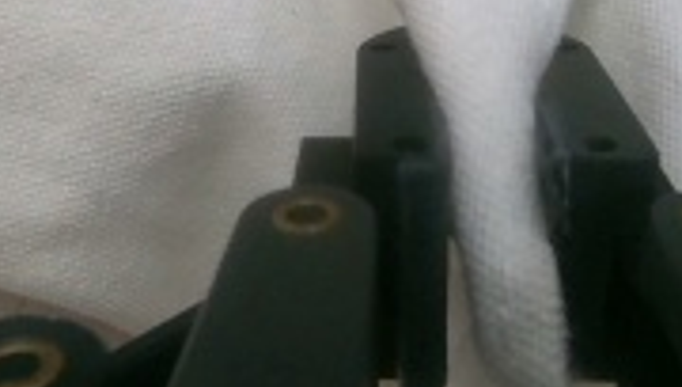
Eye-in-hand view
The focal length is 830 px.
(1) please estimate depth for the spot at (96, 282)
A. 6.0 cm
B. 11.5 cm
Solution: B
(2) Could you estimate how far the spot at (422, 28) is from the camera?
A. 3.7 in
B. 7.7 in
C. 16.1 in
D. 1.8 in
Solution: A
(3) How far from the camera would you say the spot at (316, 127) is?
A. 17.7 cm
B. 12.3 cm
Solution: B
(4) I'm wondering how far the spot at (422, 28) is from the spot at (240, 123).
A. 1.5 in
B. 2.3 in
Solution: A
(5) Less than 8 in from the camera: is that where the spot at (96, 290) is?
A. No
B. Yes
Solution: B
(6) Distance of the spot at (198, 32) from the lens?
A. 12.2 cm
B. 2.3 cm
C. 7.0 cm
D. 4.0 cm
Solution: A
